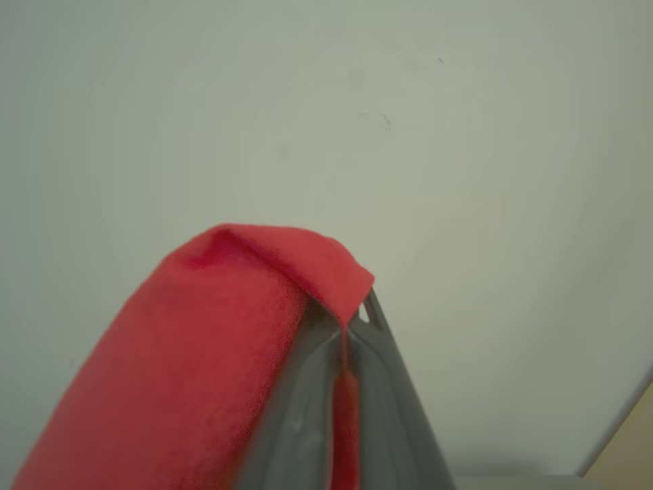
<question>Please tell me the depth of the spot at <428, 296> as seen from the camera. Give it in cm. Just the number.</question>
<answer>50.1</answer>
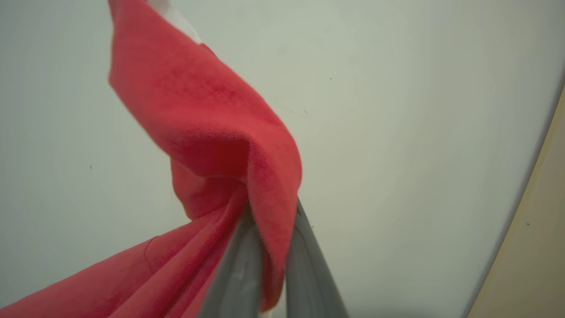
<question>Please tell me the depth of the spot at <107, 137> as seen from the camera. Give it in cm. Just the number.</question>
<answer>44.9</answer>
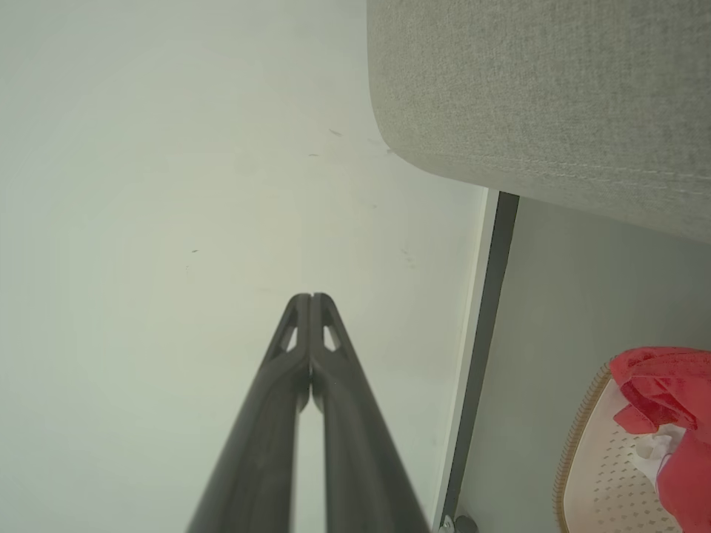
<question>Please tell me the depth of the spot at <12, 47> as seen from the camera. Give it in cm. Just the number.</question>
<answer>45.5</answer>
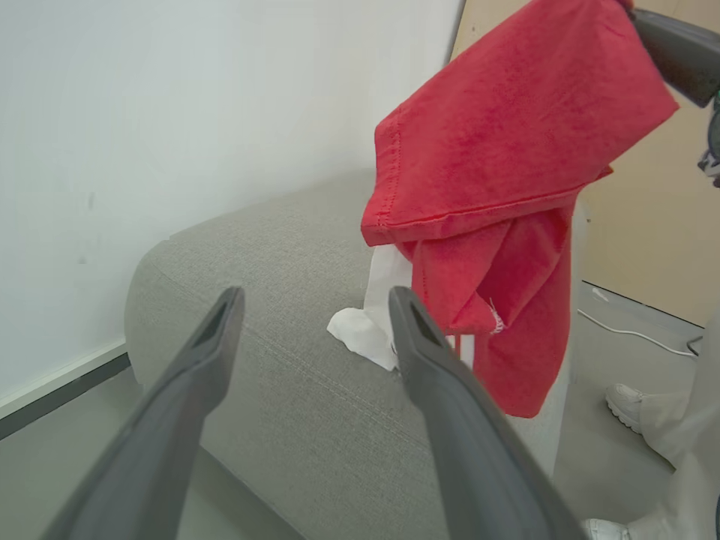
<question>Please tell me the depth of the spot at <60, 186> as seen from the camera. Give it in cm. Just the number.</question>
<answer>44.9</answer>
